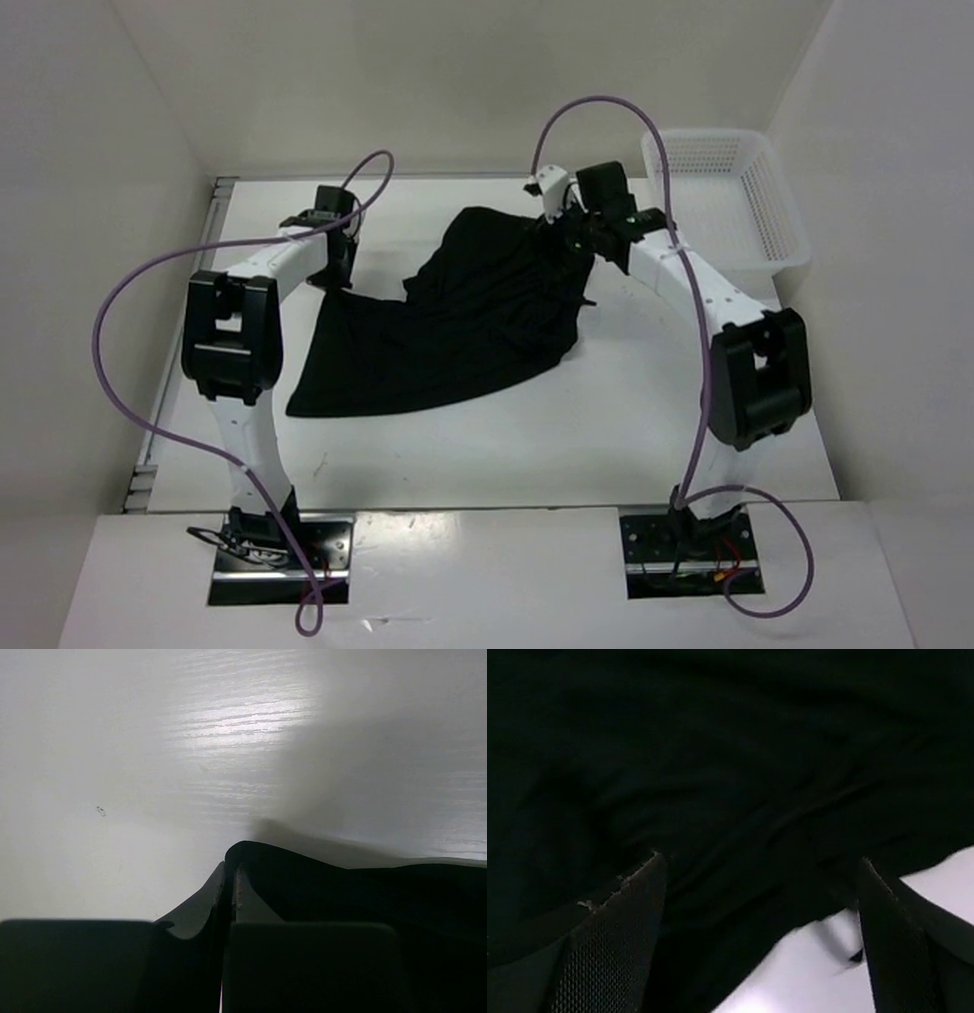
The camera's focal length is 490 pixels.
Moving straight along its axis, the tool tip reaches the level of the dark fabric near (683, 673) after 16 cm.
Seen from the wrist camera, the dark fabric near (683, 673) is offset from the fingertips by 5 cm left.
